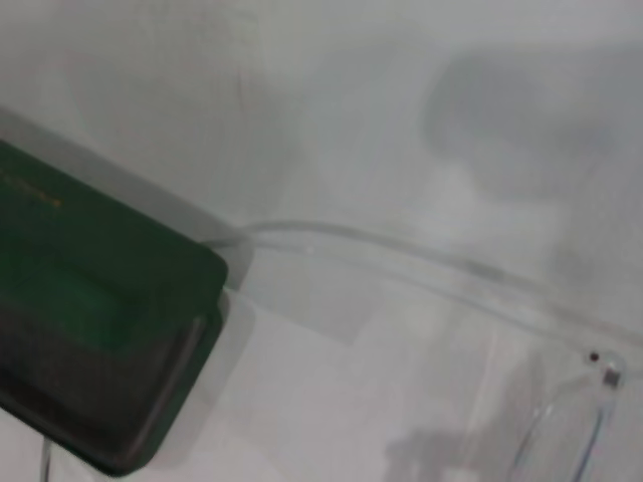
Input: Does the point at column 574, row 151 sit beyond the 51 centimetres mark from the camera? (yes/no)
Output: No.
Input: Could you estimate how far the point at column 538, row 437 is from the camera?
Output: The camera is 19.9 centimetres from the point at column 538, row 437.
Input: How far off is the point at column 562, row 24 from whoever took this picture?
Output: About 21.9 centimetres from the camera.
Input: In this photo, does the point at column 581, row 329 lie less than 8.8 centimetres from the point the shot was taken from? (yes/no)
Output: No.
Input: From the camera, how far is the point at column 239, row 171?
Output: Roughly 22.5 centimetres.
Input: Estimate the distance between the camera and the point at column 617, row 187.
Output: It's roughly 20.8 centimetres from the lens.
